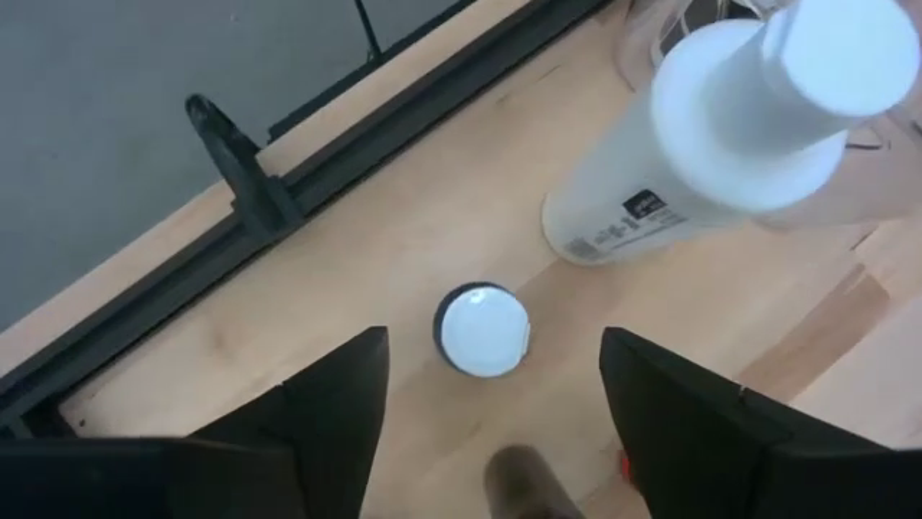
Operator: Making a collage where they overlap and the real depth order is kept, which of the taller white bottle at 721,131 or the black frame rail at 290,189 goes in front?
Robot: The taller white bottle.
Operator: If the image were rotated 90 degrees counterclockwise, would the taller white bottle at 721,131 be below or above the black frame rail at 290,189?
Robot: Above.
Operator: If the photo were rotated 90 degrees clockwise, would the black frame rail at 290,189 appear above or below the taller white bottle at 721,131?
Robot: Above.
